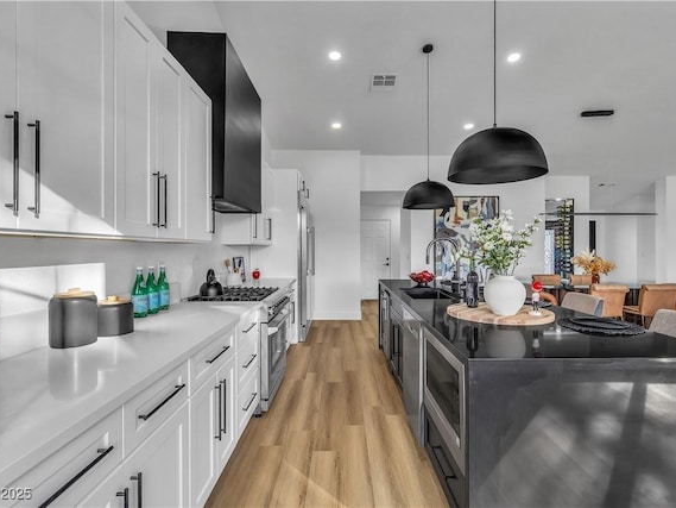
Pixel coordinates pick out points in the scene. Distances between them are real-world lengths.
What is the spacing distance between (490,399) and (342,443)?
4.49 ft

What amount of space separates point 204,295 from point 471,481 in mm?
2265

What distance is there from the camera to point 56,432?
0.76 m

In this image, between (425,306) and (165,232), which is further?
(425,306)

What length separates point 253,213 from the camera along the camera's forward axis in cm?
358

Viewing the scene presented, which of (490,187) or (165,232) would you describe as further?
(490,187)

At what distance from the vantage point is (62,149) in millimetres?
1176

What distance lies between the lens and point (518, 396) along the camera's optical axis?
1.31 meters

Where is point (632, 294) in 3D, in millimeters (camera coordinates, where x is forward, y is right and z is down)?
(5074, 4400, 601)

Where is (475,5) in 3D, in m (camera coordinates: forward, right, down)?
(2.69, 1.08, -1.95)

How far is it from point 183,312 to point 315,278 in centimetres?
429

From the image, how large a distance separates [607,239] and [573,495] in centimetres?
1126

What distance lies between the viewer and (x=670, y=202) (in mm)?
7435

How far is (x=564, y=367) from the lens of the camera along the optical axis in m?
1.29

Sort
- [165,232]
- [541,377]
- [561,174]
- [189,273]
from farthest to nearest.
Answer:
1. [561,174]
2. [189,273]
3. [165,232]
4. [541,377]

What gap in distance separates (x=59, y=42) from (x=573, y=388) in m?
2.20

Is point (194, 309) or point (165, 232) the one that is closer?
point (165, 232)

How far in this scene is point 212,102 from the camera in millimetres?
2489

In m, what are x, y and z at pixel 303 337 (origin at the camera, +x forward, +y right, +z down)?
(4.98, -0.49, 1.19)

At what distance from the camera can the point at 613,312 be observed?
4645mm

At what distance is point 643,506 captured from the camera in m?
1.30

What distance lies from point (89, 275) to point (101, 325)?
0.35m

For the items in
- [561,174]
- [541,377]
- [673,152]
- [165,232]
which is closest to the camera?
[541,377]
